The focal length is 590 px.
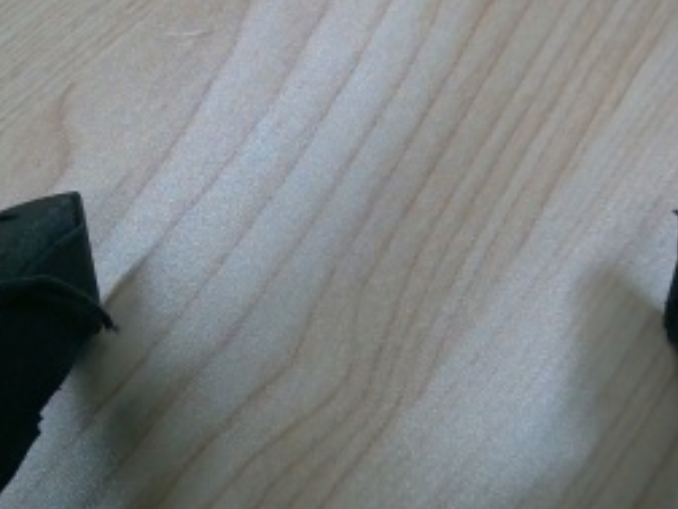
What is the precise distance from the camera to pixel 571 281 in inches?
3.83

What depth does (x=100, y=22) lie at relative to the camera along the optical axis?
0.379ft

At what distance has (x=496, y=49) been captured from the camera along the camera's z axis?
11.4 cm

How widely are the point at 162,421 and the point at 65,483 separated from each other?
1.6cm

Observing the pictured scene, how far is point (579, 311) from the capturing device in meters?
0.095

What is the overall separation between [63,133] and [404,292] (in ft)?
0.225

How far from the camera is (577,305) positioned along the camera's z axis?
96 mm

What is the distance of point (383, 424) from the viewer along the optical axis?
89 mm

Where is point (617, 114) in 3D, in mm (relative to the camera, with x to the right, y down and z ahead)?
(52, -26, 108)

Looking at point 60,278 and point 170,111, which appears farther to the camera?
point 170,111

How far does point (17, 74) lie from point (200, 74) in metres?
0.035

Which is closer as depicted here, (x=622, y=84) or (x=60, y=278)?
(x=60, y=278)

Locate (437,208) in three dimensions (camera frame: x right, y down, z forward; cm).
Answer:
(1.7, -0.8, 10.2)

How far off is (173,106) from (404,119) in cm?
4.3

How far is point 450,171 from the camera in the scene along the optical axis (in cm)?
10.4

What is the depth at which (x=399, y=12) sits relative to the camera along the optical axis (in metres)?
0.117

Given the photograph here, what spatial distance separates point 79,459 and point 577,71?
110 millimetres

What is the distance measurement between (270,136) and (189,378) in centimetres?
4.5

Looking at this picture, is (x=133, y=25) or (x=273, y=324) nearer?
(x=273, y=324)

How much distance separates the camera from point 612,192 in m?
0.103

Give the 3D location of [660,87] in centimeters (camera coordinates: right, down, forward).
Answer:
(6.2, -3.2, 11.1)
